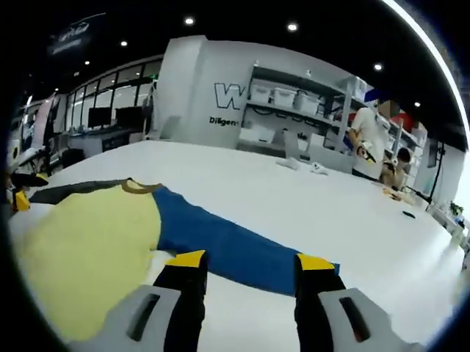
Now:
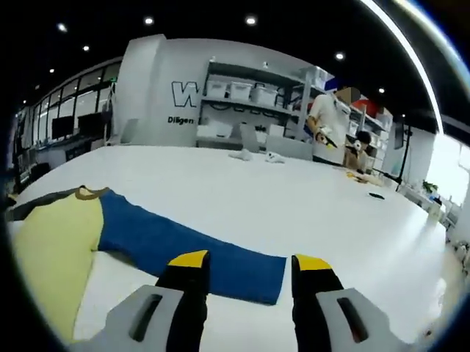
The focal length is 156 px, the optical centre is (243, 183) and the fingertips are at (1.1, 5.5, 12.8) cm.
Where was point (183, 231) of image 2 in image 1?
[247, 235]
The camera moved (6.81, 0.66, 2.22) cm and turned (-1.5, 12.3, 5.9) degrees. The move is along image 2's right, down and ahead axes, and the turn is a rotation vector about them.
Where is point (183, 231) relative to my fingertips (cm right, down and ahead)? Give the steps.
Same point in image 1: (247, 235)
Lens distortion: too large to triangulate
Depth ≈ 25.3 cm
Right of the camera ≈ -10.5 cm
Down from the camera ≈ 8.4 cm
Offset = (right, down, depth) - fingertips = (-10.5, 8.4, 25.3) - (1.1, 5.5, 12.8) = (-11.6, 2.9, 12.5) cm
If I closed now, would that point be between the fingertips? no
